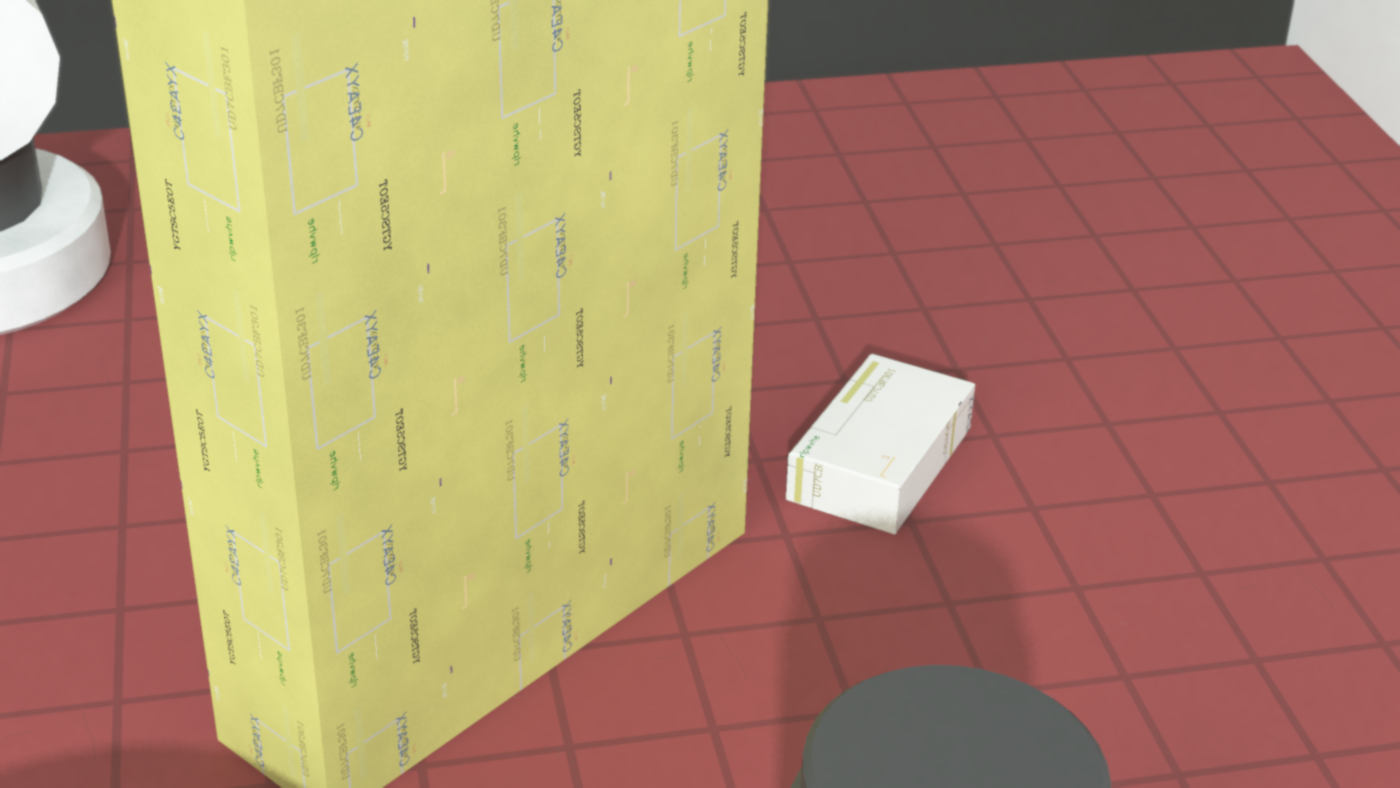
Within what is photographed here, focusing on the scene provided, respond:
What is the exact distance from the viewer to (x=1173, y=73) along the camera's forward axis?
1106 mm

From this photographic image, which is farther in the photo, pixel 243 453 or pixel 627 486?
pixel 627 486

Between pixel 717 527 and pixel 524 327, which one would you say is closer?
pixel 524 327

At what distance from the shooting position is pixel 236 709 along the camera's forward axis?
0.664 m

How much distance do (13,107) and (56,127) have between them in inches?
77.14

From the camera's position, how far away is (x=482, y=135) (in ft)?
1.913

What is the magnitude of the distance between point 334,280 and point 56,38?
252.5cm

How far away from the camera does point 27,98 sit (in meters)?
0.834

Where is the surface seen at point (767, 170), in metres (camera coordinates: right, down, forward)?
(0.032, -0.106, 1.009)

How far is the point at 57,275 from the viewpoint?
0.877 metres

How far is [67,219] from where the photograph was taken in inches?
34.89

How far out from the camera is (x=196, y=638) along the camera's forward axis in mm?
724

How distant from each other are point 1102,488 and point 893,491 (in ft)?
0.297

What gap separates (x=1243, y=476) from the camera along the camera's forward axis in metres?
0.815

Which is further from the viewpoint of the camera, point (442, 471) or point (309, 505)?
point (442, 471)

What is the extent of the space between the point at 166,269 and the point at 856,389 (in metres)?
0.317

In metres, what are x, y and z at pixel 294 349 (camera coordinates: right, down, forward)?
(-0.107, -0.012, 0.560)
